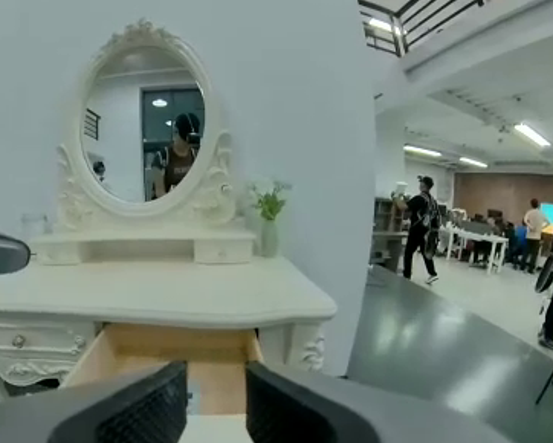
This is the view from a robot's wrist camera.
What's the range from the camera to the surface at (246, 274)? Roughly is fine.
0.59 m
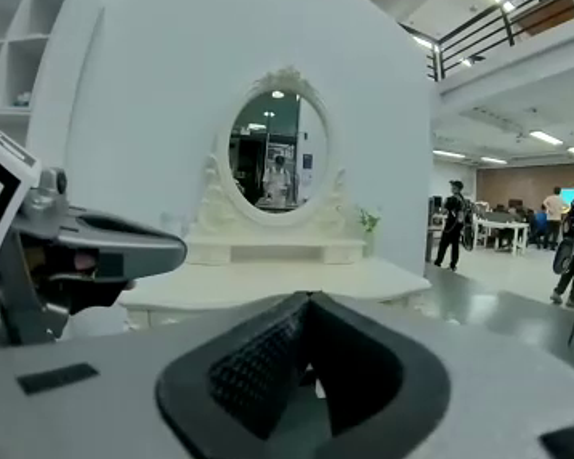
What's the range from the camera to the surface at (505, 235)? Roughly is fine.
4.35 m
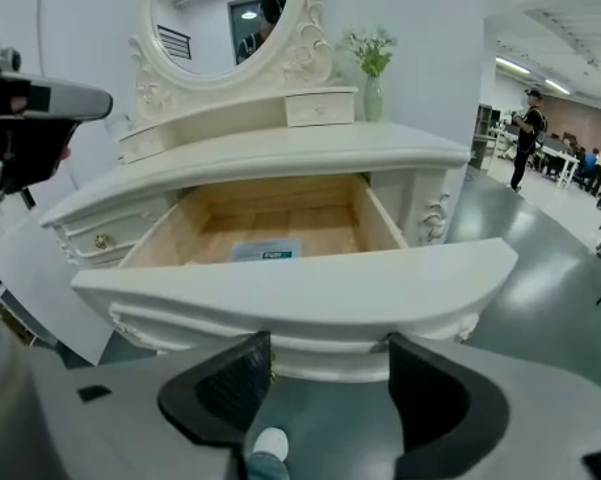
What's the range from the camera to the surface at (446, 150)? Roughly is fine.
0.21 m
